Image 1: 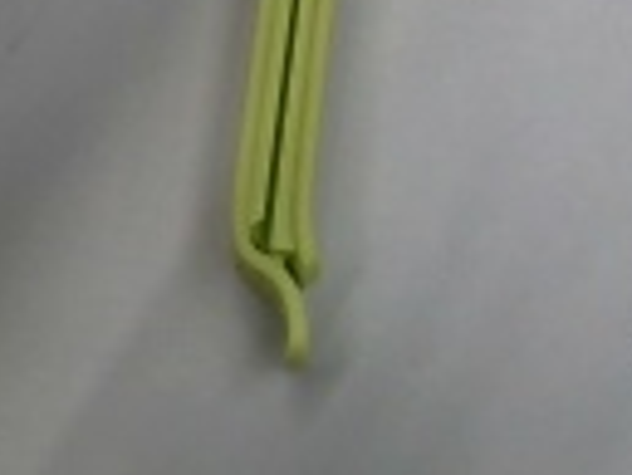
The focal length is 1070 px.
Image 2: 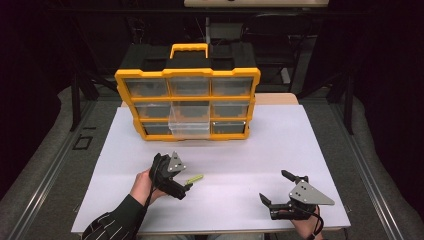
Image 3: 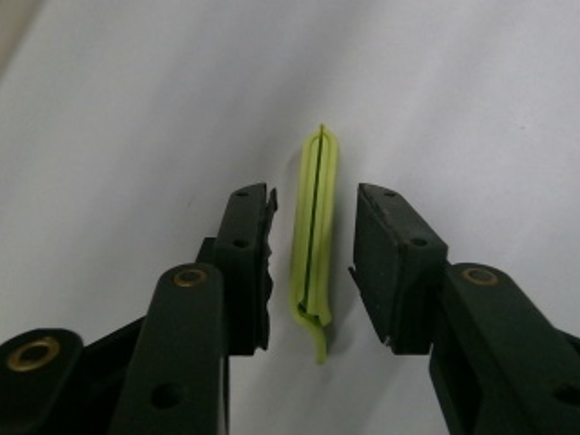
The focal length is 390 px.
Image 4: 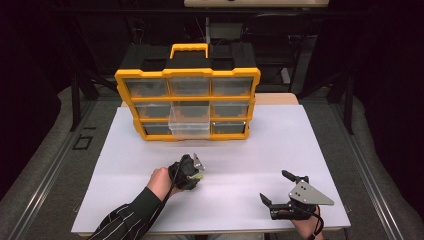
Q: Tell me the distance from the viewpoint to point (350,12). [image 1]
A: I'd estimate 0.163 m.
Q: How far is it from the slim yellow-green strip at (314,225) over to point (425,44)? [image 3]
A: It comes to 0.071 m.
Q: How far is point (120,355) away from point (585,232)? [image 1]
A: 0.065 m or so.
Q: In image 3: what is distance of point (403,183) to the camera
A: Roughly 0.120 m from the viewpoint.
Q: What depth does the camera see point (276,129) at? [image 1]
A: Approximately 0.150 m.
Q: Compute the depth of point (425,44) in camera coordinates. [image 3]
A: It's about 0.123 m away.
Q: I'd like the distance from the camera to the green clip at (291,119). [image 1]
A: Maybe 0.149 m.
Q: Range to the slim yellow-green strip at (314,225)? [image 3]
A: I'd estimate 0.101 m.
